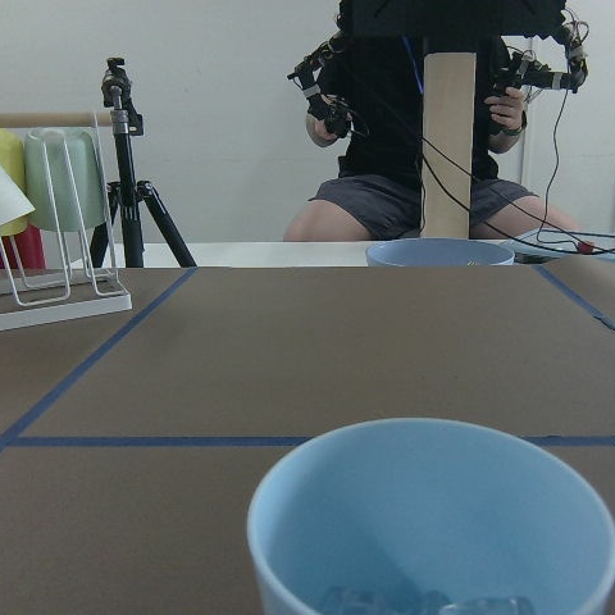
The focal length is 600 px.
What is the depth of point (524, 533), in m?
0.155
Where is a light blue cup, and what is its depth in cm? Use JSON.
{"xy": [400, 509], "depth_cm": 16.3}
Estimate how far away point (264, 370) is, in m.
0.414
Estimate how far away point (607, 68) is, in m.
2.415
